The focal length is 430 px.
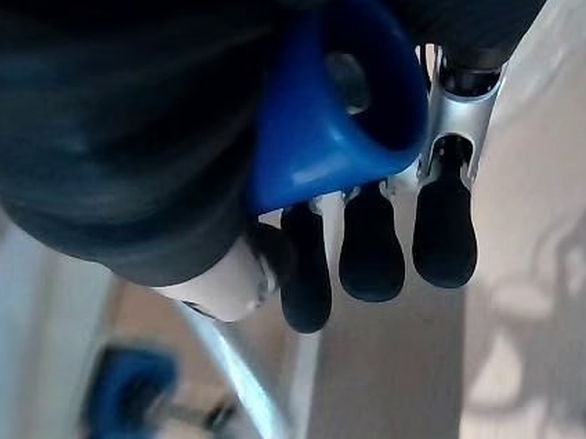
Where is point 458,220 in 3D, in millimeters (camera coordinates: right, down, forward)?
(47, 0, 122)

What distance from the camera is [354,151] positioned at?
0.074m

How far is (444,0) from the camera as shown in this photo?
81 millimetres

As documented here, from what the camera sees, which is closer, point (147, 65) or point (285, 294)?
point (147, 65)

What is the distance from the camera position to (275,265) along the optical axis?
0.329 feet

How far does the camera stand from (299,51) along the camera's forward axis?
72 mm

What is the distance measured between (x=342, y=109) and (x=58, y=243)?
4.8cm

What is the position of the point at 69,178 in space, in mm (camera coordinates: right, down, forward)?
(-27, -5, 55)

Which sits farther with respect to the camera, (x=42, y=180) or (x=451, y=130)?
(x=451, y=130)

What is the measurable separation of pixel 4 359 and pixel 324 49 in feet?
0.612

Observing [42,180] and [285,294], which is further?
[285,294]

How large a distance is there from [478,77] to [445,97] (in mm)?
11

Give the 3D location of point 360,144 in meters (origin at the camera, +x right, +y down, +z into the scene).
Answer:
(0.011, -0.012, 0.074)

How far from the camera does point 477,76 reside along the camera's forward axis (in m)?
0.108

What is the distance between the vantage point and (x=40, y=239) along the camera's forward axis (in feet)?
0.219

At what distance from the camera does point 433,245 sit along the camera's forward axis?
120mm

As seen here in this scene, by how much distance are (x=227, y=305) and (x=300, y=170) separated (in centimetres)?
3.6

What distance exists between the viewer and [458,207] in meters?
0.124

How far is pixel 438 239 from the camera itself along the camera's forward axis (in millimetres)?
120

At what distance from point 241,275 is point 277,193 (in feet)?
0.066
